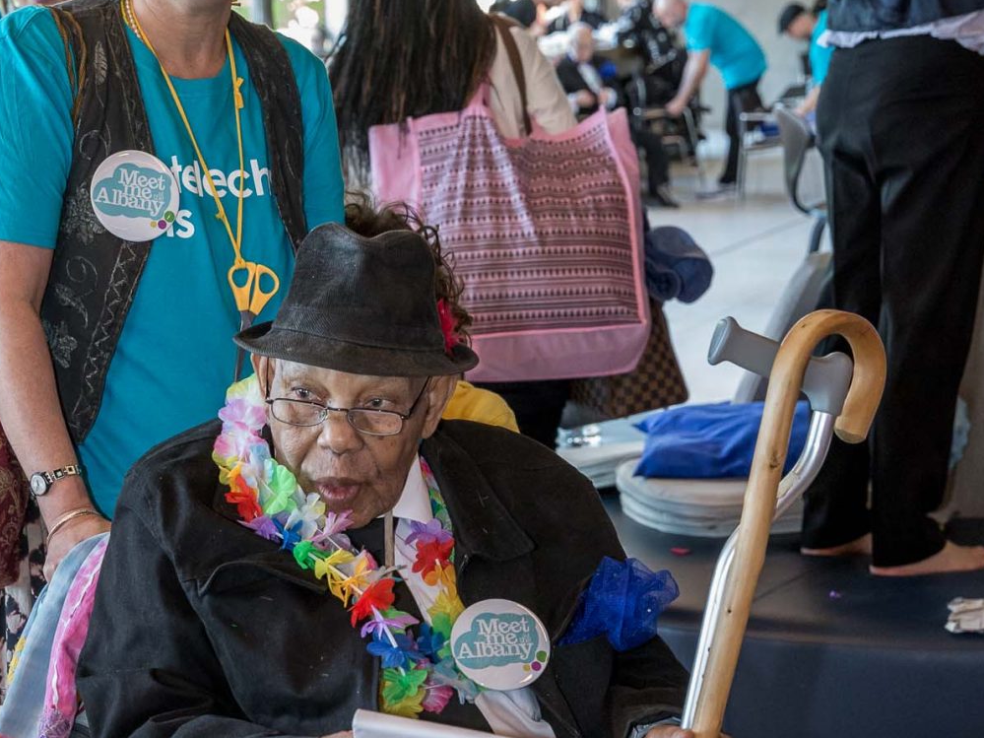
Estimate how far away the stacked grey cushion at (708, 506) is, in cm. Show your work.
Endpoints: (617, 495), (801, 516)
Physical size ≈ 39.0 cm
Size in pixels = √((801 - 617)² + (516 - 495)²) = 185 px
Focal length ≈ 1940 px
Distance = focal length × physical size / size in pixels = 1940 × 39.0 / 185 = 409.0 cm
